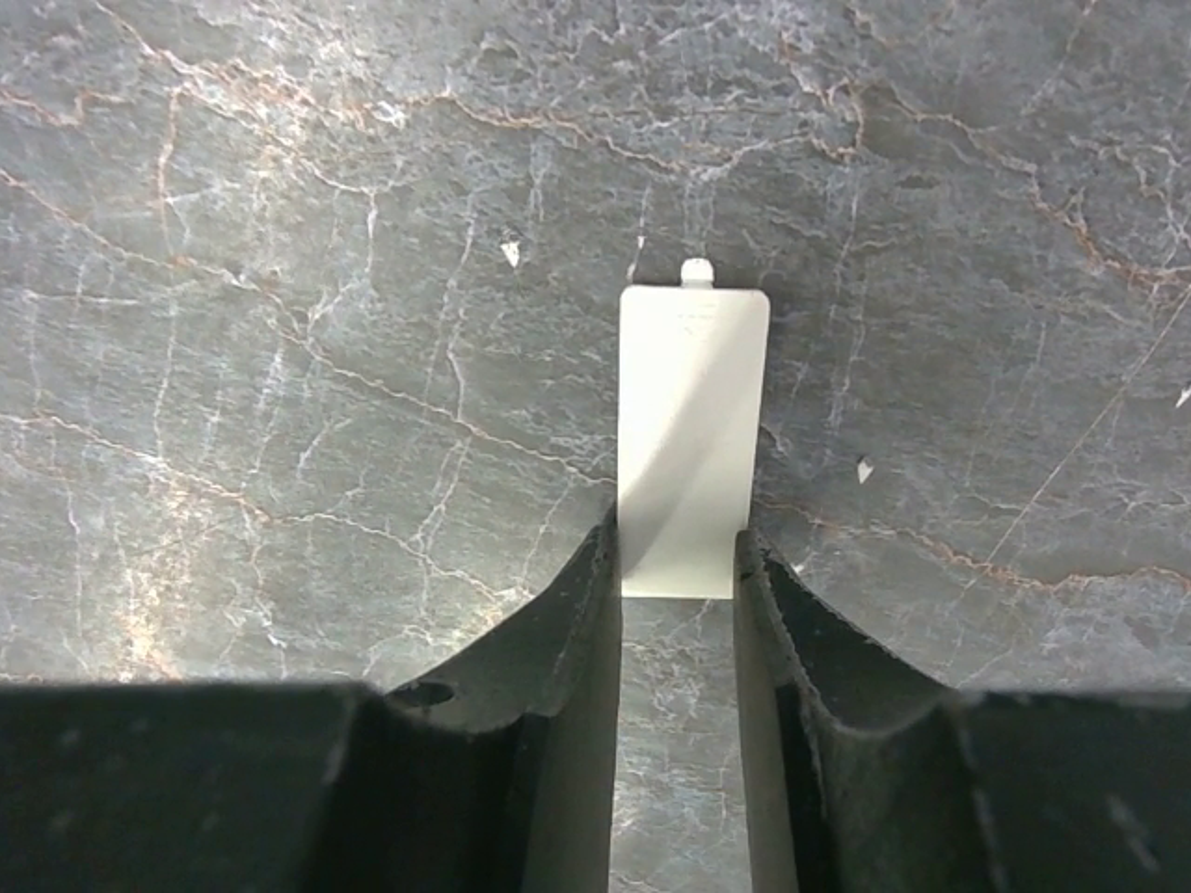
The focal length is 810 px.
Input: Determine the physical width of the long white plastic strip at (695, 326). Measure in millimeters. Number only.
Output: 24
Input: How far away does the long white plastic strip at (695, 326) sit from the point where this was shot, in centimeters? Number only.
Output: 13
